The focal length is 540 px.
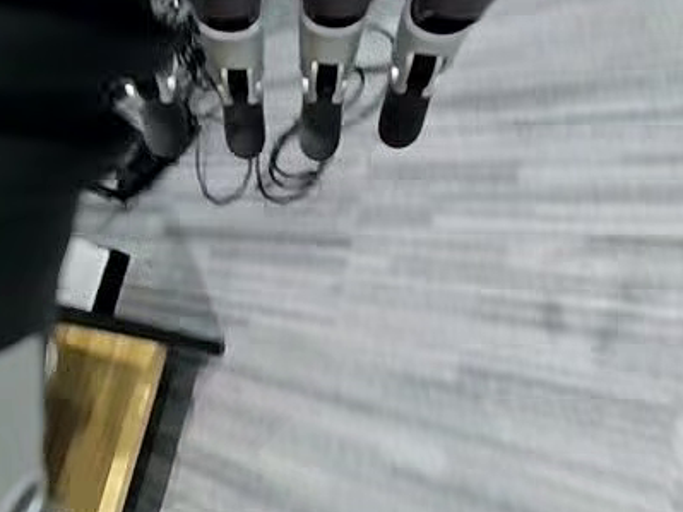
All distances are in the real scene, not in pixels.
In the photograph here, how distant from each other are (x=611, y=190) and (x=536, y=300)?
0.150 meters

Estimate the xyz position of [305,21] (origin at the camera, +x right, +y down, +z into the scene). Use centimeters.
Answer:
(-0.9, -6.2, 13.9)

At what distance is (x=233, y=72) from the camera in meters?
0.149

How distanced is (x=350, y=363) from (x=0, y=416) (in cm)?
67.8

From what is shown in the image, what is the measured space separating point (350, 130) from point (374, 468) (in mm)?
483

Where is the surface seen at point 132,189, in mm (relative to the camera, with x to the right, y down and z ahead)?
(-424, -136, 1057)

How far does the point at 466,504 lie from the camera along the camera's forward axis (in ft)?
2.014

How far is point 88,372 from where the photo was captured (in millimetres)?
819

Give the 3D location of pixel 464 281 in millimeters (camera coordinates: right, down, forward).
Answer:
(150, 31, 686)

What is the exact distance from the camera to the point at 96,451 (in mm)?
767

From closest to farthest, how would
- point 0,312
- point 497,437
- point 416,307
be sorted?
point 0,312, point 497,437, point 416,307

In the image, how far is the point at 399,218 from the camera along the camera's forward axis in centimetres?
75.7

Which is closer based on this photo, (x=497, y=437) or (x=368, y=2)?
(x=368, y=2)

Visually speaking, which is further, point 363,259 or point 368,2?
point 363,259

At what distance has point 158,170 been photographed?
1043mm

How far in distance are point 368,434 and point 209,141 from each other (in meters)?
0.603

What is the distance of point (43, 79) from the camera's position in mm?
48

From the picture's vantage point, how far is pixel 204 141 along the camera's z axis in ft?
3.273

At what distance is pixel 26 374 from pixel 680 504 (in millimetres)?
619

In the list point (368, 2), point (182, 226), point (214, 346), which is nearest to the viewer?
point (368, 2)

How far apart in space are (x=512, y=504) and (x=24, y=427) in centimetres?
61.7

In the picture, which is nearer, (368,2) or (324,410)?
(368,2)

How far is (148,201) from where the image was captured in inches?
40.64
